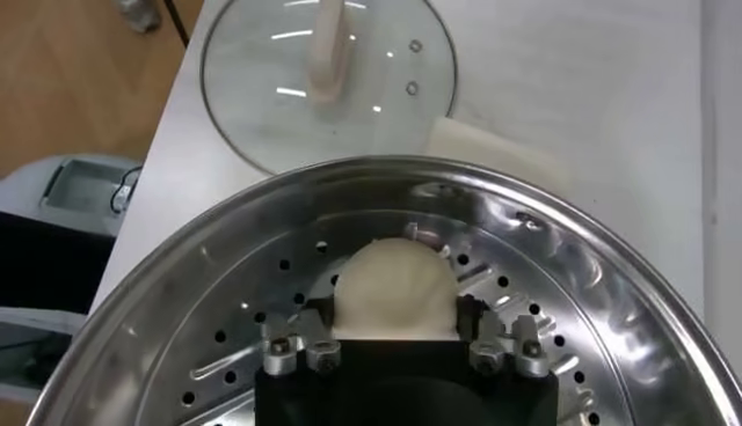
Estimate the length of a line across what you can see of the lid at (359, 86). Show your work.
Physical size ≈ 28.2 cm
Edge pixels: (202, 86), (455, 86)
Size in the image = 455 − 202 = 253 px
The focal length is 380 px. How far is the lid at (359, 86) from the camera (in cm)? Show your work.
Depth = focal length × physical size / size in the image = 380 × 28.2 / 253 = 42.4 cm
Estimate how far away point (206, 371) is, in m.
0.241
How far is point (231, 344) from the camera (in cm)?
24.3
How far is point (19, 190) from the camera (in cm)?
88.8
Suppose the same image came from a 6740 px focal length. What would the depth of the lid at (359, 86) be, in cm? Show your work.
Depth = focal length × physical size / size in the image = 6740 × 28.2 / 253 = 751.3 cm
